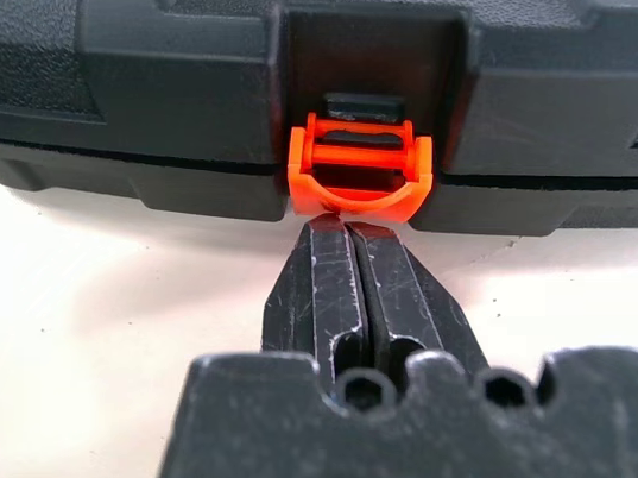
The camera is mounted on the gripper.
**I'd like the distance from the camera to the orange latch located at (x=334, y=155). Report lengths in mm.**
89 mm

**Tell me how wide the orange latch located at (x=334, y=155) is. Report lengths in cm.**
1.8 cm

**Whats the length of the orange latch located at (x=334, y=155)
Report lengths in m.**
0.026 m

